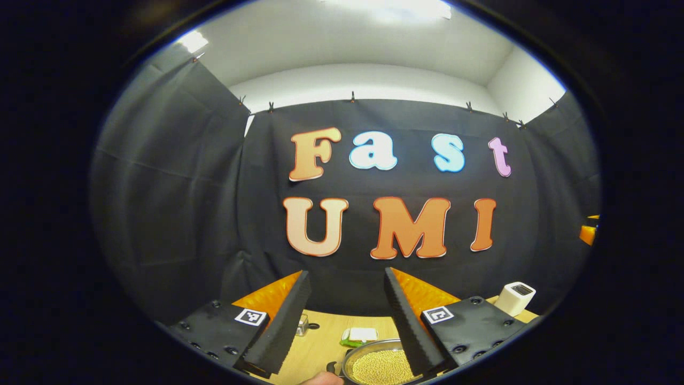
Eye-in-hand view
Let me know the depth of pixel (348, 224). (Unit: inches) ~28.6 in
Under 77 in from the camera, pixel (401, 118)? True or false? True
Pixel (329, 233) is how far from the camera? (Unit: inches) ~28.6 in
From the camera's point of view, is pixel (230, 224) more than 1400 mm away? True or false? False
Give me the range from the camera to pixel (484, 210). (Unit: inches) ~25.0 in
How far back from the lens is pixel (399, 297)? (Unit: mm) ~91 mm
